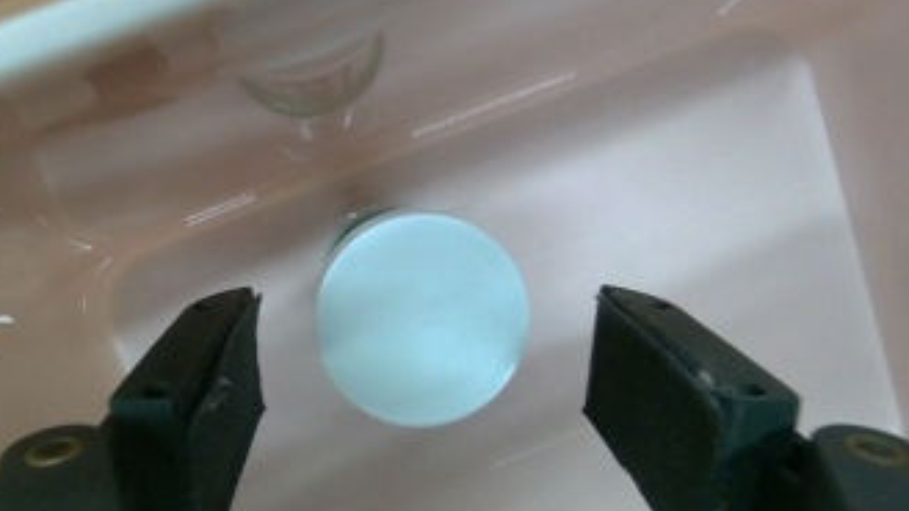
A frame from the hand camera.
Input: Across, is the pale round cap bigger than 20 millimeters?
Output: yep
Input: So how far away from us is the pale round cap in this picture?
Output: 109 millimeters
